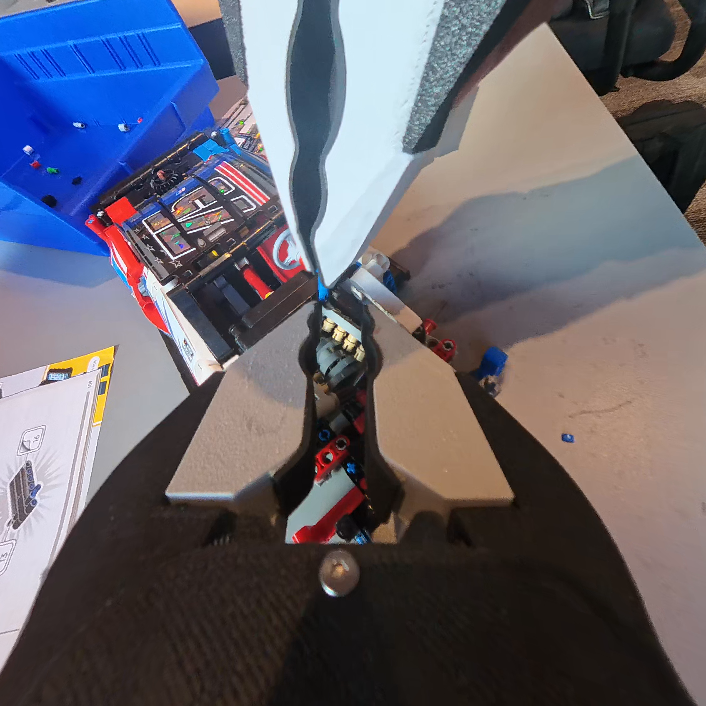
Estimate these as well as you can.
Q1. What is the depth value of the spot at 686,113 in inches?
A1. 21.0 inches

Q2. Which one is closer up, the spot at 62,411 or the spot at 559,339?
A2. The spot at 559,339

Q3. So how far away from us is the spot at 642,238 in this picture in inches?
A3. 7.4 inches

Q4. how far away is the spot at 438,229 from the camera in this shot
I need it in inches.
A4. 8.6 inches

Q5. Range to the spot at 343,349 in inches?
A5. 6.0 inches

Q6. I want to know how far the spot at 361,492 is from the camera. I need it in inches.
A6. 5.7 inches

